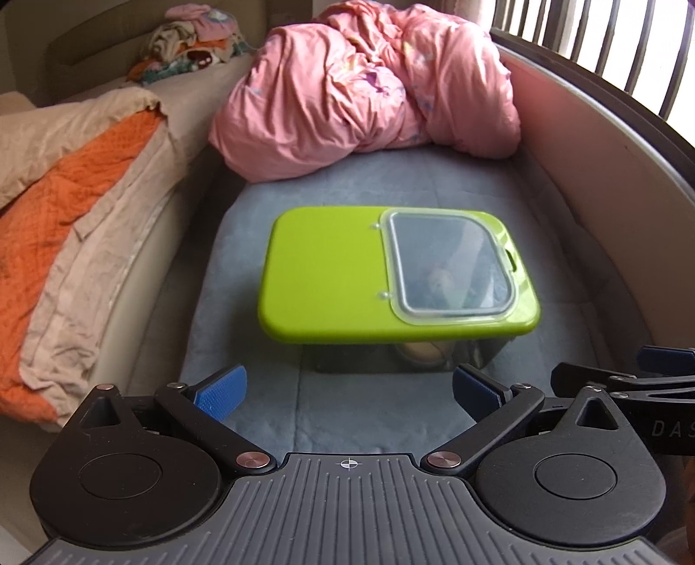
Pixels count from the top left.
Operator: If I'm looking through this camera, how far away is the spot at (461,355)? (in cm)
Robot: The spot at (461,355) sits about 49.2 cm away.
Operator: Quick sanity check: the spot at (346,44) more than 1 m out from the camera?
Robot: No
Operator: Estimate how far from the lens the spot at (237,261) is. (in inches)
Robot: About 23.7 in from the camera.
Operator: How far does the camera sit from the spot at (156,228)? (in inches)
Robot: Depth: 32.9 in.
